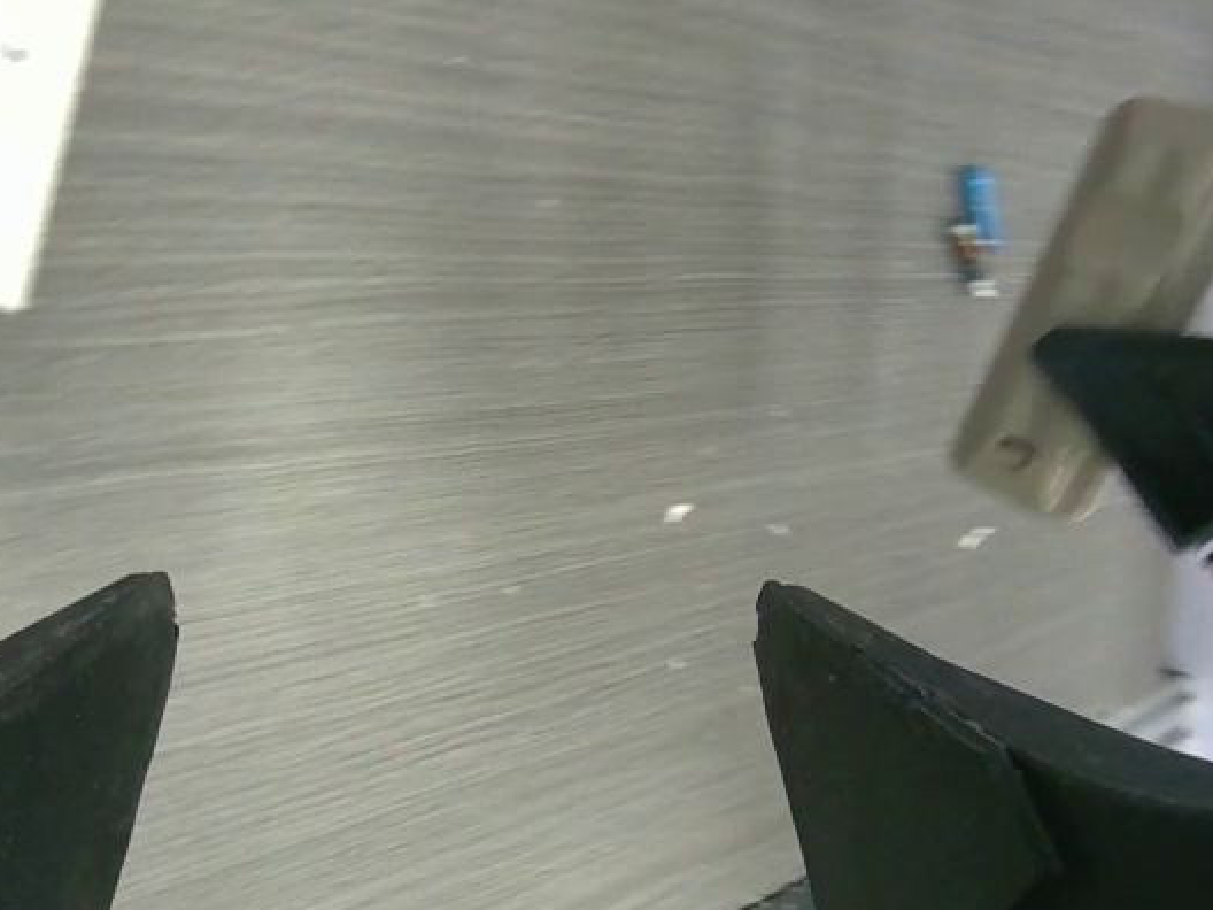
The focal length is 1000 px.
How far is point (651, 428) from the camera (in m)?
0.37
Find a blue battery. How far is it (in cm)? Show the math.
Location: (977, 178)
Endpoints: (975, 165), (985, 249)
Span in pixels = sqrt((985 - 975)^2 + (249 - 165)^2) = 85 px
Real span: about 4.1 cm
Depth = focal length * real span / span in pixels = 1000 * 4.1 / 85 = 48.2 cm
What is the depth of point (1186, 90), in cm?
59.9
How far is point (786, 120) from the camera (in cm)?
39.2
